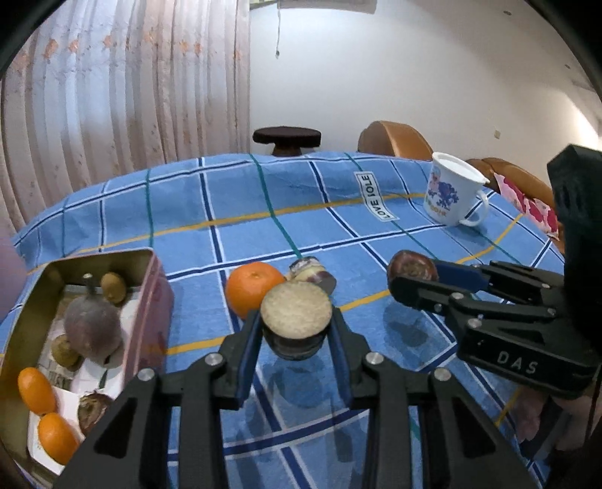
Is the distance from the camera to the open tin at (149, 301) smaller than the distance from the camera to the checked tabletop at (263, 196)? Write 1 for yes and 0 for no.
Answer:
1
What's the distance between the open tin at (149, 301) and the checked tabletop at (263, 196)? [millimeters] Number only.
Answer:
200
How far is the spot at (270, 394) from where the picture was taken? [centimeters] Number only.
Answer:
12.4
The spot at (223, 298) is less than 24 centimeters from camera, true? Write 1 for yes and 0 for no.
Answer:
1
